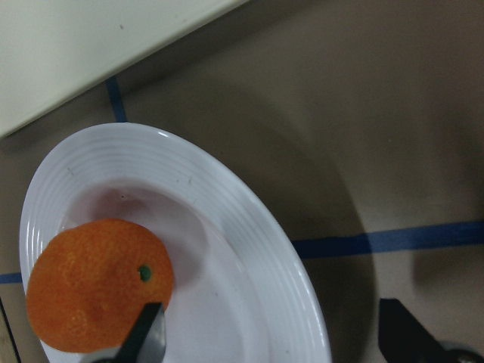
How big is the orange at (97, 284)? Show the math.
Physical size ~ 6.4 cm
Edge pixels: (85, 224), (111, 346)
Apparent size = sqrt((111 - 85)**2 + (346 - 224)**2) = 125 px
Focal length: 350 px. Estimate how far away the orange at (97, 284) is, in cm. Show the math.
Depth = focal length * physical size / apparent size = 350 * 6.4 / 125 = 17.9 cm
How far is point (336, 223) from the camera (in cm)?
17.0
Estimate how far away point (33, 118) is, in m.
0.262
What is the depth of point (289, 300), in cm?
15.7
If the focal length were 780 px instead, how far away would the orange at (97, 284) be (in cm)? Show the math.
Depth = focal length * physical size / apparent size = 780 * 6.4 / 125 = 39.9 cm
